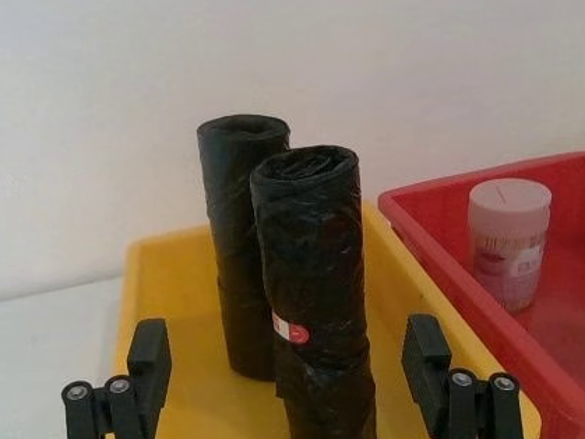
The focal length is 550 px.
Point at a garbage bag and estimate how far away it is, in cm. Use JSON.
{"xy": [313, 302], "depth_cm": 24.4}
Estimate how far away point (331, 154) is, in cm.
24.3
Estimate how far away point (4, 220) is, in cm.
43.1
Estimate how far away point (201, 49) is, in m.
0.413
